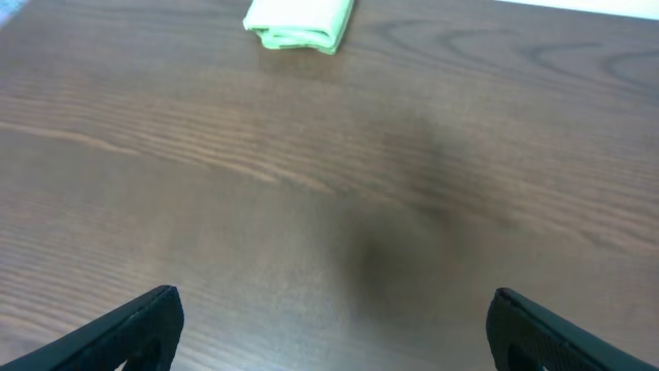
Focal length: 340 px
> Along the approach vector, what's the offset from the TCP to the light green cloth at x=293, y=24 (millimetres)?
Still 375 mm.
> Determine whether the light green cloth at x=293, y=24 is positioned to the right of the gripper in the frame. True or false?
false
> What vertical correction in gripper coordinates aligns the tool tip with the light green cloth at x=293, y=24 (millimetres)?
The gripper should go 71 mm up.
